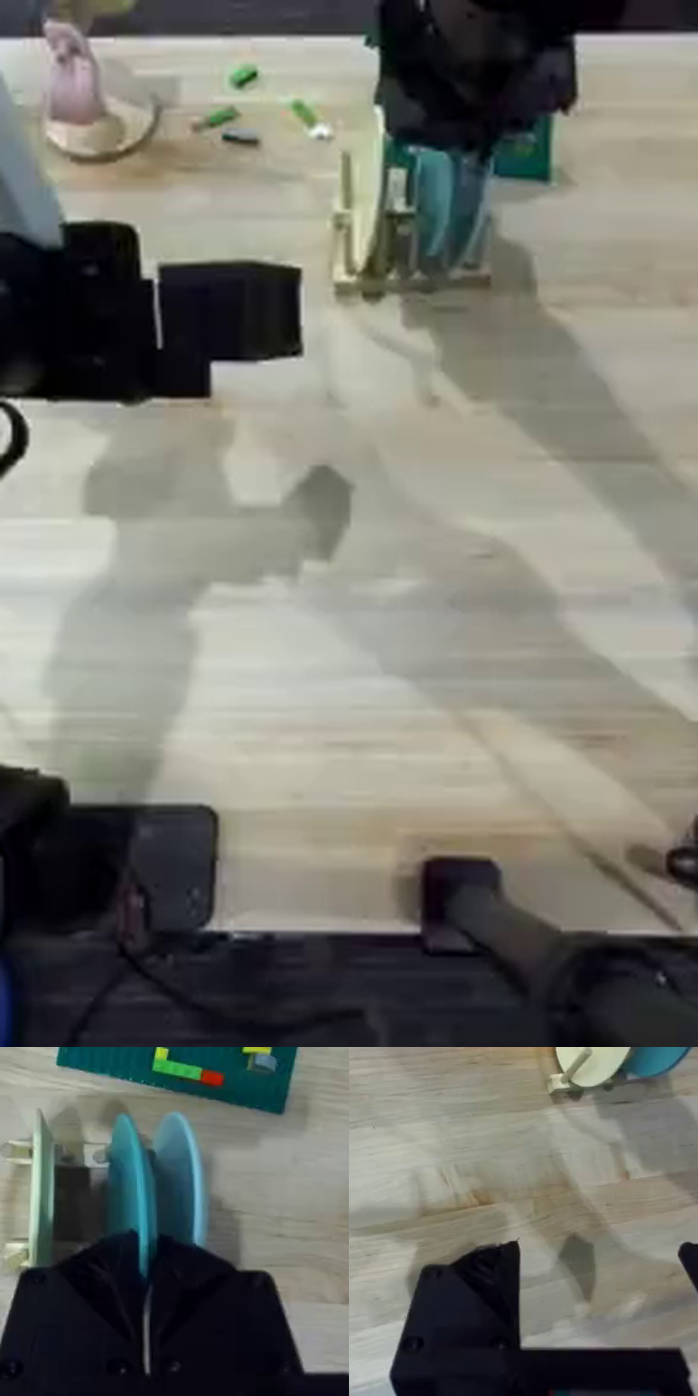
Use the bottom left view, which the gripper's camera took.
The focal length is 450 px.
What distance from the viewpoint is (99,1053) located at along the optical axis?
0.300m

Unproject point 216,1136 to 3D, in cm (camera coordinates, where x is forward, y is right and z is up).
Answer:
(31.8, 2.9, 6.0)

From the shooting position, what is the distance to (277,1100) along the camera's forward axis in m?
0.319

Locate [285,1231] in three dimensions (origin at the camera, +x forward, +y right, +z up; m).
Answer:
(0.331, 0.079, -0.007)

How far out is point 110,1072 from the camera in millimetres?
302

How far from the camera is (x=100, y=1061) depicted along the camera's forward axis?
300 millimetres

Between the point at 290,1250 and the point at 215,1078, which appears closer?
the point at 215,1078

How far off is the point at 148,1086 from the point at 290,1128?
4.11 inches

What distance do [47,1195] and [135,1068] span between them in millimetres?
137

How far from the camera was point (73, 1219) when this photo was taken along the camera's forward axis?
12.09 inches

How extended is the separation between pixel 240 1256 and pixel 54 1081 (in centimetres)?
17.8

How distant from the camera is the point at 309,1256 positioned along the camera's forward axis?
335mm

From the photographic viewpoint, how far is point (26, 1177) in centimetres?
30.4

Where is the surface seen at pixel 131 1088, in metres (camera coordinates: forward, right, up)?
(0.308, -0.030, 0.092)

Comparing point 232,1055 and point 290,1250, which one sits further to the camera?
point 290,1250

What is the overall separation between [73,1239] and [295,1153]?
168 millimetres

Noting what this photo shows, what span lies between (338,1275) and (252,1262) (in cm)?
6.5

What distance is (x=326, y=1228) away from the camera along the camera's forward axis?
0.335m

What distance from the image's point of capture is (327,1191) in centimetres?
33.3

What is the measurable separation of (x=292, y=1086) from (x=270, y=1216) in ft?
0.306
